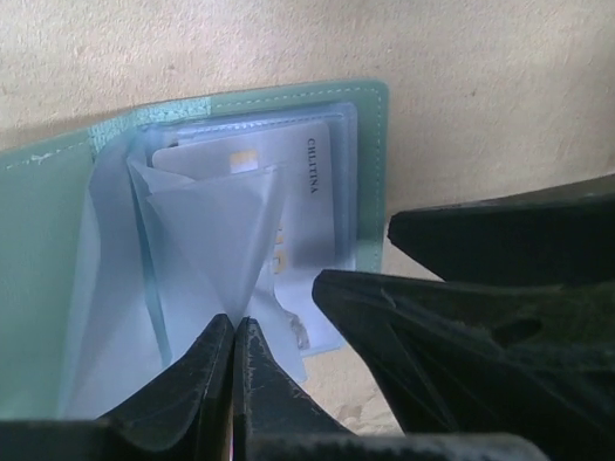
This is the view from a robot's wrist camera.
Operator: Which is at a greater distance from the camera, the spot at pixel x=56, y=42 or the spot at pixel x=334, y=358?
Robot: the spot at pixel x=334, y=358
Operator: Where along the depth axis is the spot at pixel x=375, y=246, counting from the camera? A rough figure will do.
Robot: 19 cm
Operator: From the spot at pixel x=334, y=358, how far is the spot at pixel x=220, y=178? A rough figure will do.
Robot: 10 cm
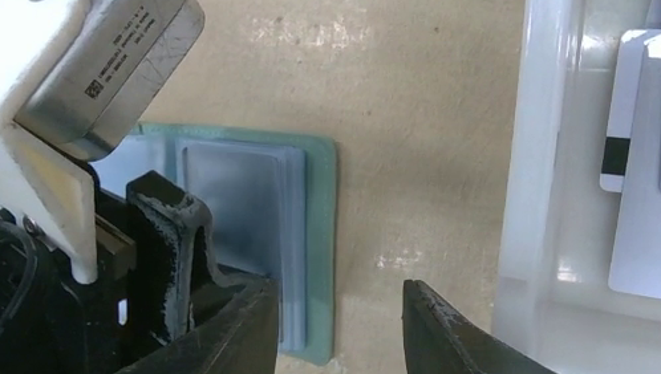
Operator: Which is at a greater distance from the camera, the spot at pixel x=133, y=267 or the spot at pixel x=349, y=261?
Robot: the spot at pixel x=349, y=261
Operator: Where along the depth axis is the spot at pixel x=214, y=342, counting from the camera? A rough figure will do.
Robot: 10 cm
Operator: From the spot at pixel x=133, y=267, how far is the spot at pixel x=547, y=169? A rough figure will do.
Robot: 10 cm
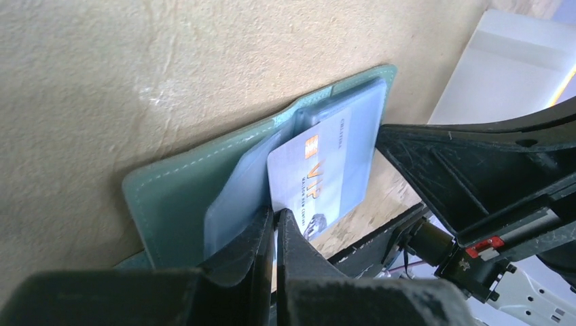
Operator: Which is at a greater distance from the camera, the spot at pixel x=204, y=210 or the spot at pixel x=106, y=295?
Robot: the spot at pixel x=204, y=210
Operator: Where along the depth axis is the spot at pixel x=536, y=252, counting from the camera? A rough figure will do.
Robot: 16 cm
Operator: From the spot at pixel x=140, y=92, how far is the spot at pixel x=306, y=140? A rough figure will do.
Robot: 7 cm
